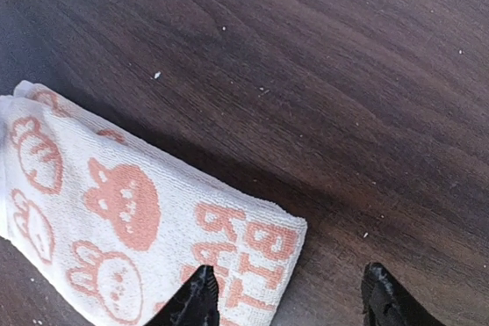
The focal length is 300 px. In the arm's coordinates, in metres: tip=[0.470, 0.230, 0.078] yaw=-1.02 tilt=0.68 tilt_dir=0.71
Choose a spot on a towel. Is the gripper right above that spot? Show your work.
Towel: at (116, 220)
Spot straight below the gripper: (299, 259)
Offset right in the image ≈ -0.108 m
Offset up in the image ≈ 0.012 m
Image right, in the arm's axes = (cos(yaw), sin(yaw)) = (cos(-1.02), sin(-1.02)) = (0.523, -0.852)
Image up, in the arm's axes = (-sin(yaw), cos(yaw)) = (0.852, 0.523)
Move = offset right × image right + offset up × image up = -0.108 × (0.523, -0.852) + 0.012 × (0.852, 0.523) = (-0.046, 0.098) m
Goal = tip + move = (0.470, 0.230) + (-0.046, 0.098) = (0.424, 0.328) m
Distance to move = √((-0.046)² + 0.098²) = 0.108 m
Lined up (within 0.02 m)? 0.108 ≥ 0.02, so no
